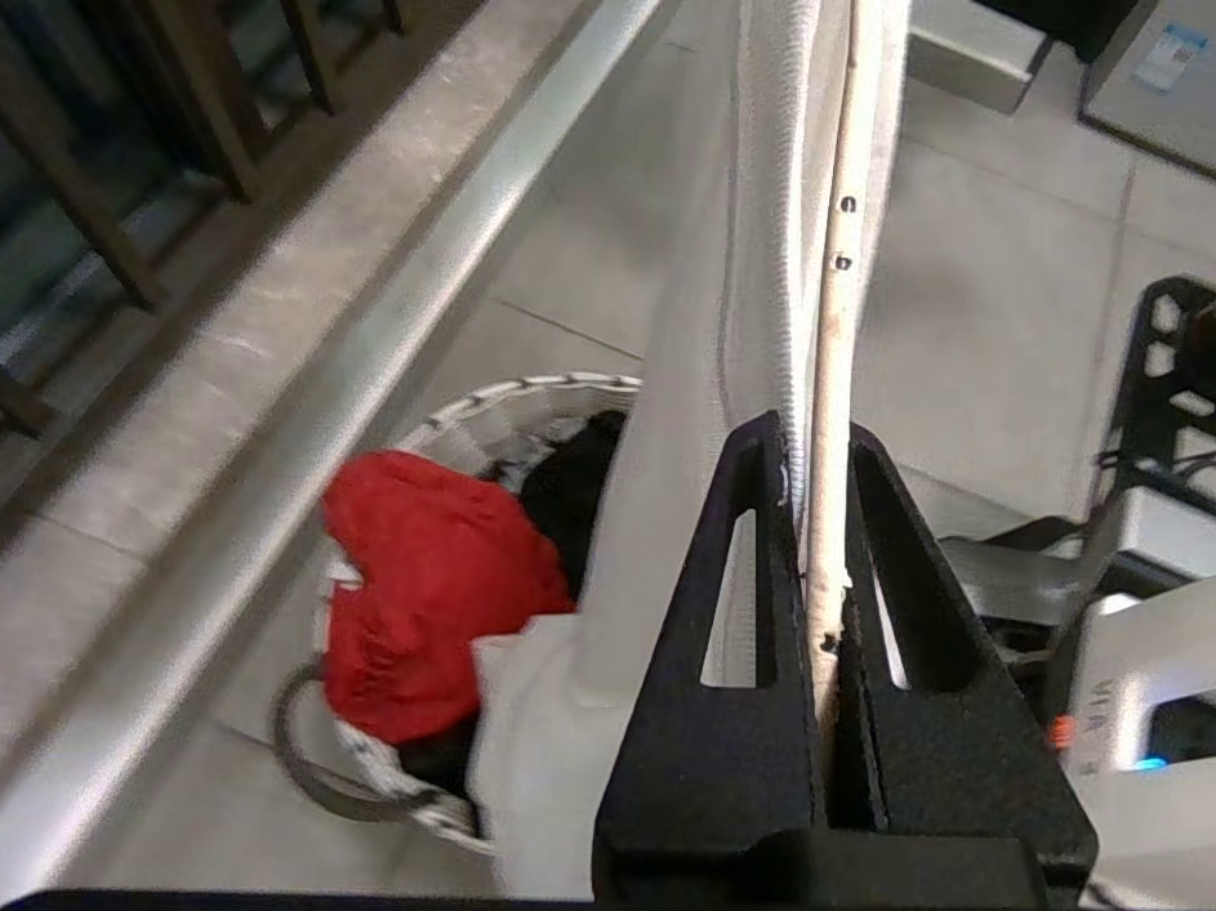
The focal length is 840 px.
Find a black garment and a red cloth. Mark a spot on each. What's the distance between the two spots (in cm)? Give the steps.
Black garment: pixel (562, 487), depth ≈ 70.1 cm
Red cloth: pixel (453, 558), depth ≈ 60.4 cm
Offset in the image plane ≈ 7.8 cm
Depth offset = 70.1 - 60.4 = 9.7 cm
Straight-line distance = √(offset in the image plane² + depth offset²) = √(7.8² + 9.7²) = 12.4 cm
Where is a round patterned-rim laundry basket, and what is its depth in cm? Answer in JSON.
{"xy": [494, 433], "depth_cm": 75.2}
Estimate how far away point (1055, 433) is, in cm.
124.5
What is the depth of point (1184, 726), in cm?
56.7
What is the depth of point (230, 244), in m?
0.750
